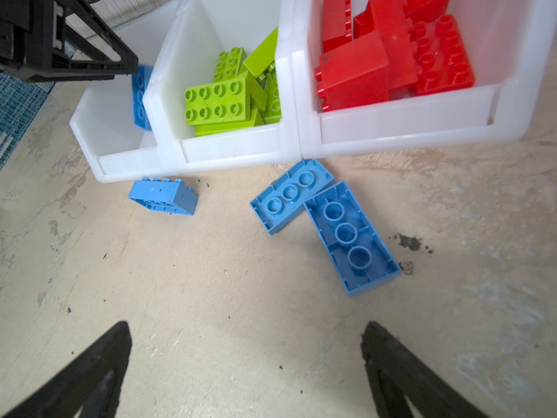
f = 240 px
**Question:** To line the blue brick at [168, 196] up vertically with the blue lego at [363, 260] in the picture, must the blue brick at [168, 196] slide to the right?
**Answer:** yes

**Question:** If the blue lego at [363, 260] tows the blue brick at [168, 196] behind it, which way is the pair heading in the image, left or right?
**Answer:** right

